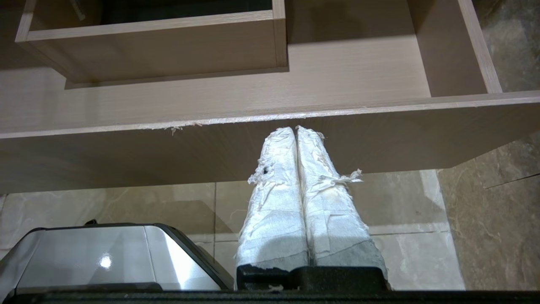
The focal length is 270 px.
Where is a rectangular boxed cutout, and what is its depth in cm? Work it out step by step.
Position in the image: (168, 46)
Edges: (17, 43), (286, 43)
Size in pixels = 286 - 17 = 269 px
Physical size ≈ 40.2 cm
Distance = focal length · physical size / size in pixels = 270 · 40.2 / 269 = 40.3 cm
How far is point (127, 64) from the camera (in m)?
0.460
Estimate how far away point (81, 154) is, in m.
0.301
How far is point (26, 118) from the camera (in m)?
0.492
